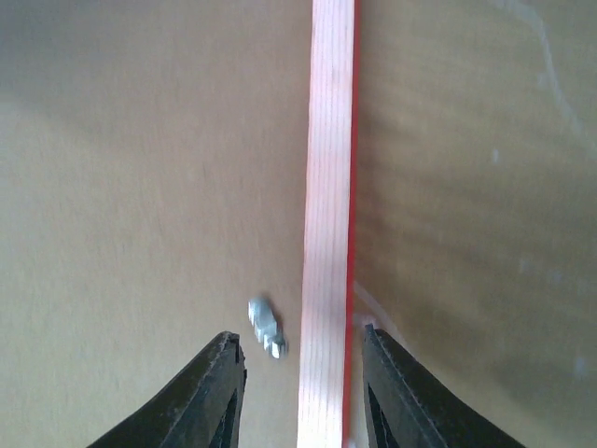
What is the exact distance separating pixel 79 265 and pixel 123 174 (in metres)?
0.047

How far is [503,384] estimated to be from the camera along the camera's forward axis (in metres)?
0.126

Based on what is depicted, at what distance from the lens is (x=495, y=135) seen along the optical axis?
0.134 meters

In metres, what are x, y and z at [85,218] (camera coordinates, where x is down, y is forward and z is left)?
(-0.003, 0.166, 0.098)

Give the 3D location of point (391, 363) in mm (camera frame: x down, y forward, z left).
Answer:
(29, 76, -19)

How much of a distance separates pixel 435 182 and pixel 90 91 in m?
0.160

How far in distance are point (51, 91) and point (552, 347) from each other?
0.793ft

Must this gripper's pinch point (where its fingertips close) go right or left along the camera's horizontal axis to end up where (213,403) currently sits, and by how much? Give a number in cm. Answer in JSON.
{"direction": "left", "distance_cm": 1.9}

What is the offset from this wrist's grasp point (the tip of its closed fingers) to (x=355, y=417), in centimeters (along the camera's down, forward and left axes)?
(3.5, 3.3, -1.9)

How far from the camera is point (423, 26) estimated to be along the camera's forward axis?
0.144 metres

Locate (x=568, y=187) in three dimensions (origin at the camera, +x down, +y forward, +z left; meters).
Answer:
(-0.013, 0.126, -0.094)

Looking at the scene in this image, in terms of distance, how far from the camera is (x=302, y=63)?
14.5 centimetres

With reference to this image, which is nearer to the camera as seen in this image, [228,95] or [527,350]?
[527,350]

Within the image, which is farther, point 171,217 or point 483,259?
point 171,217

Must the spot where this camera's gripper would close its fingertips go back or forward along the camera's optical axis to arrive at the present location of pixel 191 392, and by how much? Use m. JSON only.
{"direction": "back", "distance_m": 0.031}

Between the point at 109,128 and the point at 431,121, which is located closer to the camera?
the point at 431,121

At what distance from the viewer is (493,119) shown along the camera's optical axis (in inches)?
5.29

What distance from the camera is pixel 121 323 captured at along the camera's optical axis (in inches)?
6.11

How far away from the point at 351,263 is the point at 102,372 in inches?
4.64

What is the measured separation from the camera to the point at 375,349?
86 millimetres

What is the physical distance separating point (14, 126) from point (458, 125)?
0.695 feet

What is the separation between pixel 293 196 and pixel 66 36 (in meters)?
0.144

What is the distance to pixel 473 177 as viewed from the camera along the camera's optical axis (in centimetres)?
13.4

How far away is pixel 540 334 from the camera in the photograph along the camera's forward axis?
0.408ft

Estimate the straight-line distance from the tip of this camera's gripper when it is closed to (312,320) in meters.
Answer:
0.034
